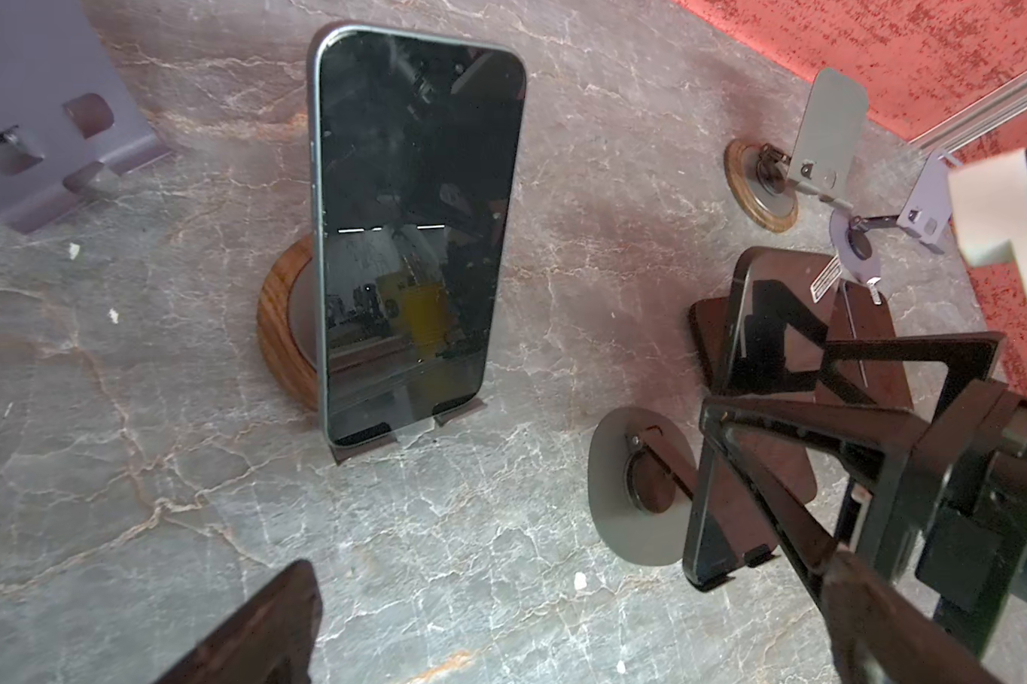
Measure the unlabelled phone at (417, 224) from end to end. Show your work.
Physical size ~ 14.6 cm
Opposite edges: (417, 33), (417, 424)
Apparent size = 424 - 33 = 391 px
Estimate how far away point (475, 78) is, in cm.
16.6
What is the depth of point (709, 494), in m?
0.222
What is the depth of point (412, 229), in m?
0.177
